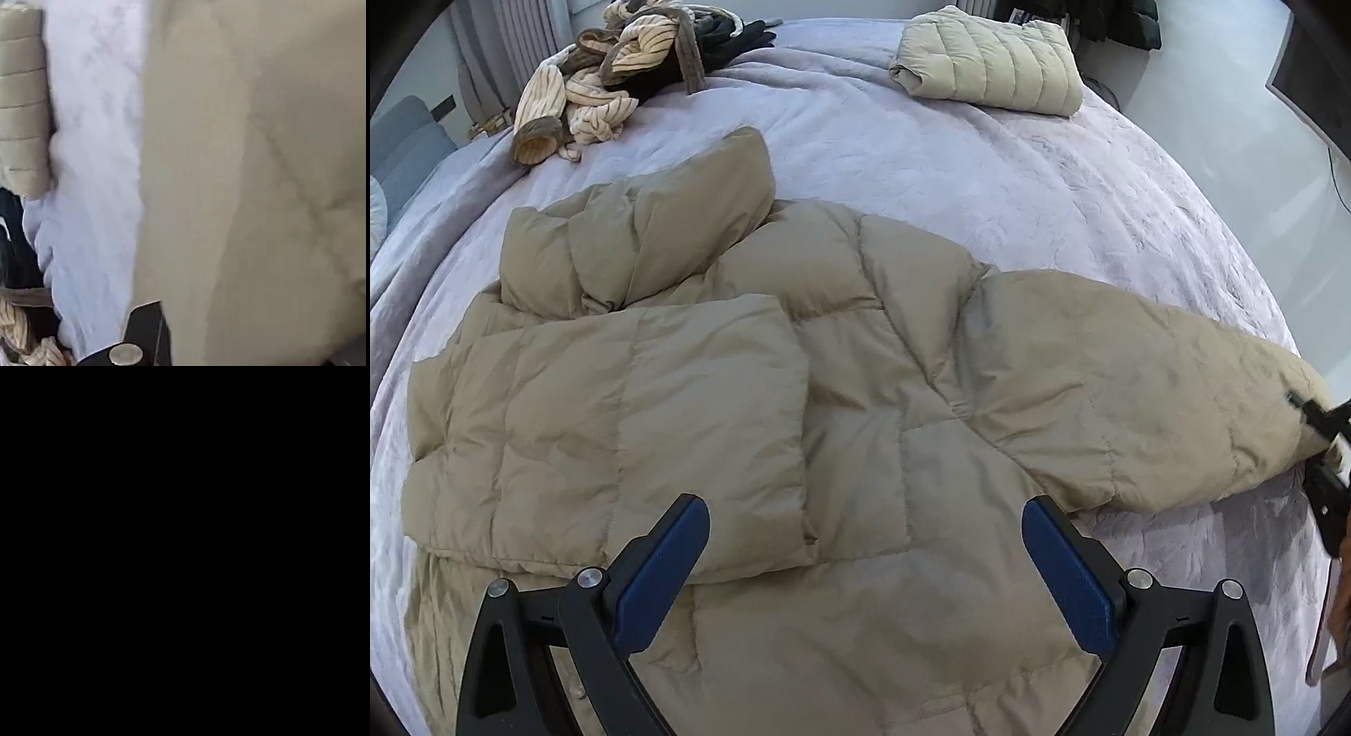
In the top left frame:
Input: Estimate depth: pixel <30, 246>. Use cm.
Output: Pixel <30, 246> sits about 95.0 cm away.
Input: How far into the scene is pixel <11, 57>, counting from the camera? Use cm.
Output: I'd say 49.5 cm.
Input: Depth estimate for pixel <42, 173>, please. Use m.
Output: It's roughly 0.572 m from the lens.
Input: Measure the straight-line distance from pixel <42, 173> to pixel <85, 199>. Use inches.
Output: Just about 6.9 in.
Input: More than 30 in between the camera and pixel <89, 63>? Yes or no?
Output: no
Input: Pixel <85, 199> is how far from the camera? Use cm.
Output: It's 42.9 cm away.
